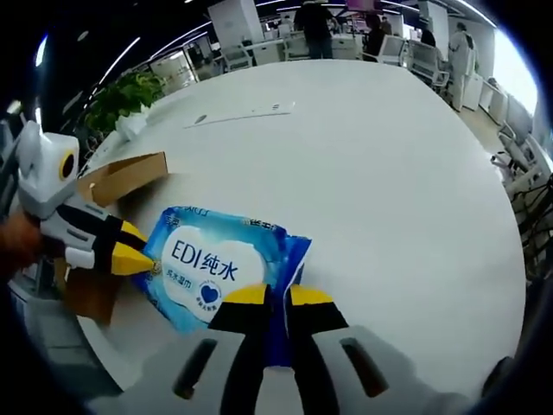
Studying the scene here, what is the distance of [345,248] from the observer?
0.523 feet

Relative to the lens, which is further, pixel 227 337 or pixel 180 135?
pixel 180 135

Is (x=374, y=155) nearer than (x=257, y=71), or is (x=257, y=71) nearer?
(x=374, y=155)

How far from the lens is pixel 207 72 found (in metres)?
3.83

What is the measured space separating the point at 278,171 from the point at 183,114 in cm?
49.4

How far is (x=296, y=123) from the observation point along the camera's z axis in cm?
30.0

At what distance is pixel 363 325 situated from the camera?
0.12m

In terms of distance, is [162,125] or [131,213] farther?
[162,125]

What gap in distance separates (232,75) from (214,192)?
79.8 centimetres

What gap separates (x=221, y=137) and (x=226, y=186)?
0.14 m

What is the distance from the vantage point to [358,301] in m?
0.13

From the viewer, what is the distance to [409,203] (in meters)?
0.17

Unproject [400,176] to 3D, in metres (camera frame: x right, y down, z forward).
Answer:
(0.156, -0.035, 0.191)

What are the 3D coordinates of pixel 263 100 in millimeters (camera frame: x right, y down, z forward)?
(-35, -257, 399)

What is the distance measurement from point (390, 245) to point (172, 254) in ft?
0.68

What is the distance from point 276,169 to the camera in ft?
0.79

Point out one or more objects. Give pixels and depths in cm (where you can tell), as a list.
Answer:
- brown cardboard shoe box (121, 176): 18.3 cm
- thin grey strip (242, 111): 38.0 cm
- green plant (121, 99)
- pack (217, 264): 12.7 cm

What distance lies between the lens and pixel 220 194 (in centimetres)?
23.5
